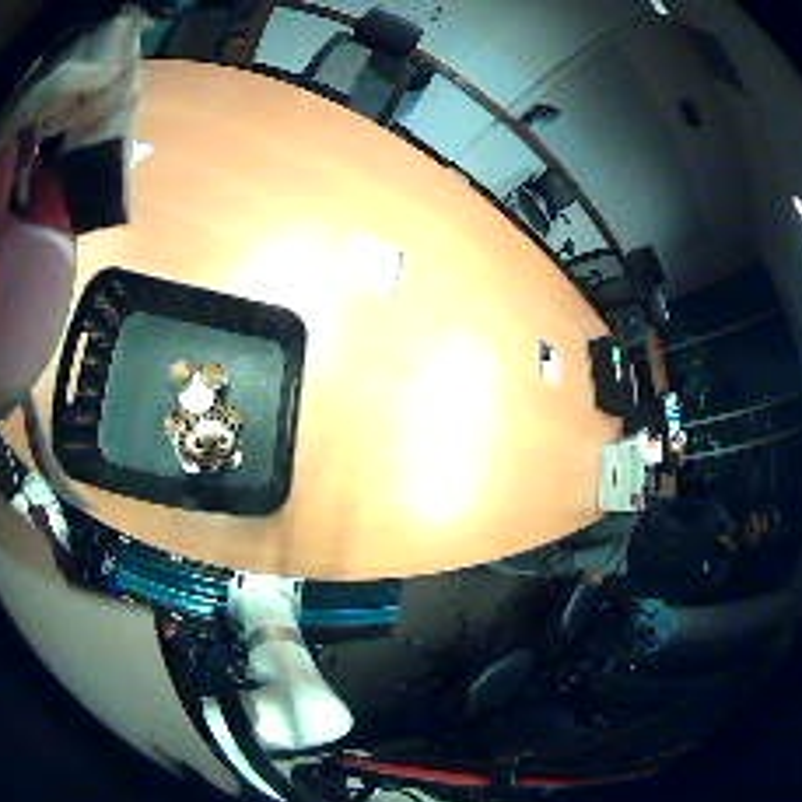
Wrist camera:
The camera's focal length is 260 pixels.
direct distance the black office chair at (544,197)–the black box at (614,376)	2132 millimetres.
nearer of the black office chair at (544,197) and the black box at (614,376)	The black box.
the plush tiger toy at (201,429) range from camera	301 millimetres.
